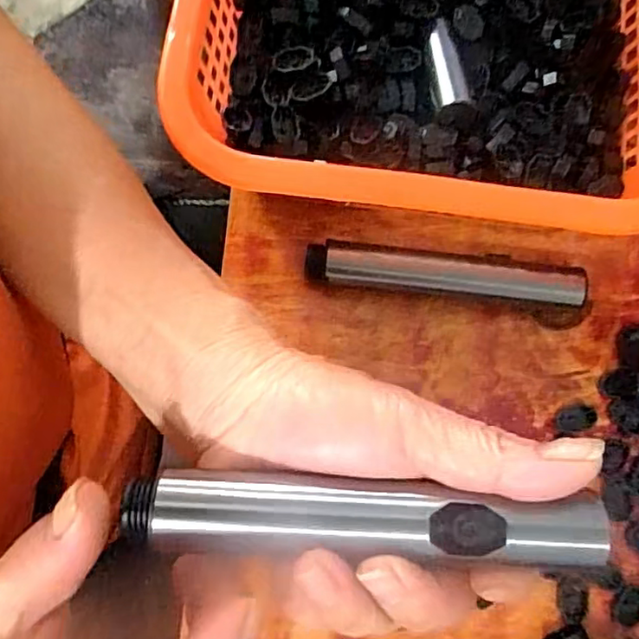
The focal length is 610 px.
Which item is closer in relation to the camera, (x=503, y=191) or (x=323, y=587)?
(x=323, y=587)

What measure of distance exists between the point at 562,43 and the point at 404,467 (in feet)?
0.873

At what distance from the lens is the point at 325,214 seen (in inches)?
14.04

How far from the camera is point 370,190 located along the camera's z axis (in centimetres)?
26.9

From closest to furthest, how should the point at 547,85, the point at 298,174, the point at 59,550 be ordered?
the point at 59,550 < the point at 298,174 < the point at 547,85

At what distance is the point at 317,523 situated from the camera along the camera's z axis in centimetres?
19.1

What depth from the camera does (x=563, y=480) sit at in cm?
17.9

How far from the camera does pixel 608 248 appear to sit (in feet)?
1.157

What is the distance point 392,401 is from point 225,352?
0.199 feet

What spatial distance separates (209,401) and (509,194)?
15.6 centimetres

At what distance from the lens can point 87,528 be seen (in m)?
0.179

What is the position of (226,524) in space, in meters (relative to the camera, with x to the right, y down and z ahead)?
(-0.029, 0.064, 0.191)

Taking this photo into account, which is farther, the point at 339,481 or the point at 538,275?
the point at 538,275

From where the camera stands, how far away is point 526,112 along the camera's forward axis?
32.6 centimetres

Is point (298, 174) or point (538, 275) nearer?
point (298, 174)

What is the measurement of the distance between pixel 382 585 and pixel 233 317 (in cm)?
10.2

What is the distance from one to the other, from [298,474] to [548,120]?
23.6 cm

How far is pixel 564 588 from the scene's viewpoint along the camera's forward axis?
0.312 meters

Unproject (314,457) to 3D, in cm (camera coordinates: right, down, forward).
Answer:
(-0.2, 4.5, 19.8)

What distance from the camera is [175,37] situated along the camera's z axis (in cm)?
27.0

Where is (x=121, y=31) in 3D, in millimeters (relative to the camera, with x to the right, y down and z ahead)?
(-240, -350, 739)

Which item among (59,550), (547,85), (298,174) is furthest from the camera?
(547,85)
